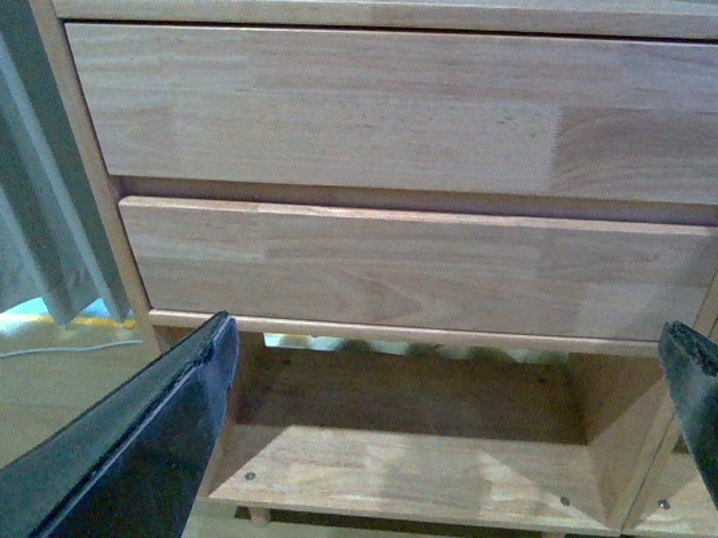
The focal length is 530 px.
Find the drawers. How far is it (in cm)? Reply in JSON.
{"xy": [427, 112], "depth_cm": 41.5}
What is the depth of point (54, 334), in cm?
112.4
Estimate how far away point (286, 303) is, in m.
0.53
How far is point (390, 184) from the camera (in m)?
0.45
